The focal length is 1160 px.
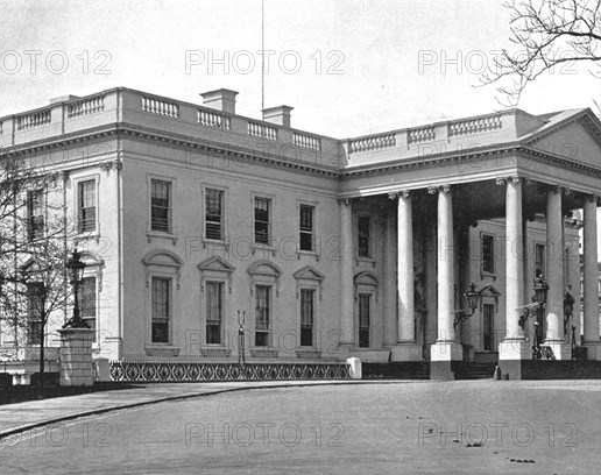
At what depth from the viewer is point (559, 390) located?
32972mm

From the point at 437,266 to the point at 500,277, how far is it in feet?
24.0

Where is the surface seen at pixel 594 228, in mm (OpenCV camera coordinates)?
(13482, -401, 53012)

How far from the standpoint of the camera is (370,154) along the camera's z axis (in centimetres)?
5192

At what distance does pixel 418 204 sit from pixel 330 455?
39.2 metres

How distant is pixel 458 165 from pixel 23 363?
20.0 metres

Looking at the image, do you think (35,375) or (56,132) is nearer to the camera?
(35,375)

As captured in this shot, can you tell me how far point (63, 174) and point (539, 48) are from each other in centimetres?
3218

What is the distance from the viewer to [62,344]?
32856 mm

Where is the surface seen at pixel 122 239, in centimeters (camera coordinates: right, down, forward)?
(-649, 6, 4221)

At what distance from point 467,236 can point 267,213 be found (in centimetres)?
1444

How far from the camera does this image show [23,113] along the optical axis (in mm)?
45929

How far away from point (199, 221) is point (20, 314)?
9334mm

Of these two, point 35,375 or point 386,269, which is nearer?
point 35,375

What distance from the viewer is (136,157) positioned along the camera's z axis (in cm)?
4295

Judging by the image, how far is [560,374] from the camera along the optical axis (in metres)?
47.7

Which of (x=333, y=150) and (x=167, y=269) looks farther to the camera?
(x=333, y=150)

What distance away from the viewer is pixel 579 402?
88.7ft

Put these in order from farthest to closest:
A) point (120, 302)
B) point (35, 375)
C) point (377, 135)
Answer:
point (377, 135)
point (120, 302)
point (35, 375)

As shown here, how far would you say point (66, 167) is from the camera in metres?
44.2

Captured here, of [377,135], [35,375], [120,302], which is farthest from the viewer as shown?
[377,135]

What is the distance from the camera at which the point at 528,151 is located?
4758 cm

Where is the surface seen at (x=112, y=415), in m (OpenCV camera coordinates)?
(-4.05, 3.82, 24.91)
